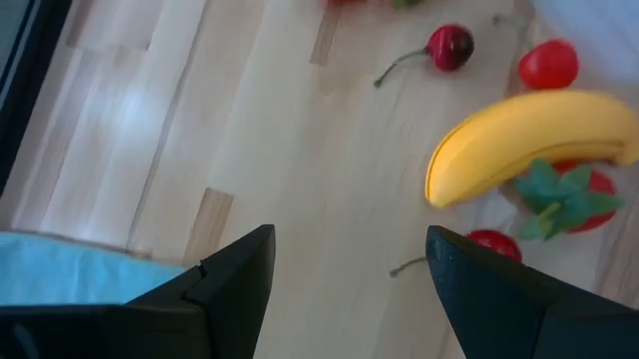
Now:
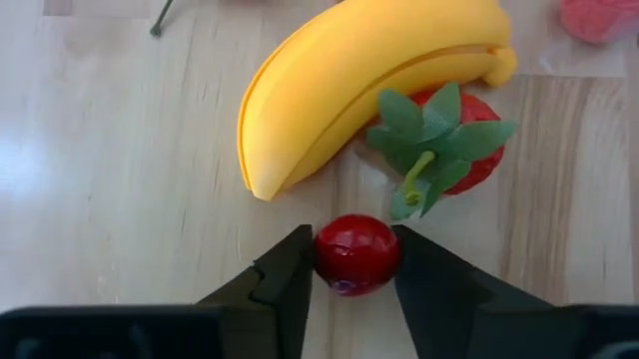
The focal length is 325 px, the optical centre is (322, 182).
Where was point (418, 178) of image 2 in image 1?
[549, 217]
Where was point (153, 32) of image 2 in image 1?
[376, 84]
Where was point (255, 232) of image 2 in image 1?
[418, 225]
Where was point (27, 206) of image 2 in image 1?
[280, 177]
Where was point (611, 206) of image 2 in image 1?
out of view
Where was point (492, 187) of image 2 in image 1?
[599, 236]
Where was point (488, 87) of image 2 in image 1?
[615, 164]
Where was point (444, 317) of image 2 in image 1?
on the gripper
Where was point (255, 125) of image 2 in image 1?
[447, 163]
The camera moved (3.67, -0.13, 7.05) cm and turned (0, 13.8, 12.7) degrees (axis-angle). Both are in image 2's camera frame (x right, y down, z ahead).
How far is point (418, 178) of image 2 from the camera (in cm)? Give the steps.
Same point in image 1: (549, 217)
Lens distortion: small
Without the rotation = (549, 217) rotated by (0, -13.8, -12.7) degrees = (450, 176)
Disparity in x = 450 − 418 = 32 px
Pixels from centre = 450 − 322 = 128 px
Depth = (focal length × move right − pixels from centre × move ahead) ÷ disparity = (325 × 3.67 − 128 × 7.05) ÷ 32 = (1192.75 − 902.4) ÷ 32 = 290.35 ÷ 32 = 9.1 cm
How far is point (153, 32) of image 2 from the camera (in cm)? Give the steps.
Same point in image 1: (376, 84)
Lens distortion: small
Without the rotation = (376, 84) rotated by (0, -13.8, -12.7) degrees = (275, 83)
Disparity in x = 275 − 153 = 122 px
Pixels from centre = 275 − 322 = -47 px
Depth = (focal length × move right − pixels from centre × move ahead) ÷ disparity = (325 × 3.67 − (-47) × 7.05) ÷ 122 = (1192.75 − (-331.35)) ÷ 122 = 1524.1 ÷ 122 = 12.5 cm
